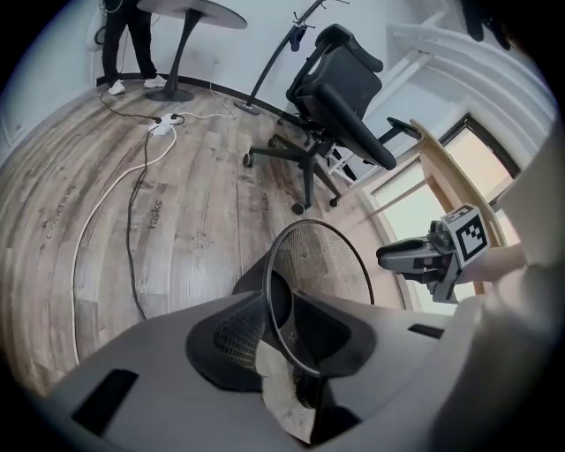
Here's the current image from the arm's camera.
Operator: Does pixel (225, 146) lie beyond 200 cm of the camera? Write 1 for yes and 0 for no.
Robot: 0
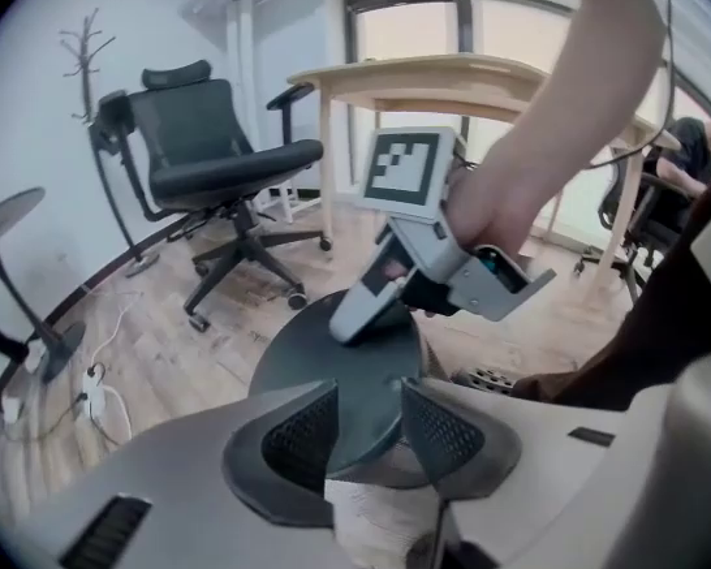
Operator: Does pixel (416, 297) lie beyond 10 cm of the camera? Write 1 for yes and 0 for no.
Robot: 1
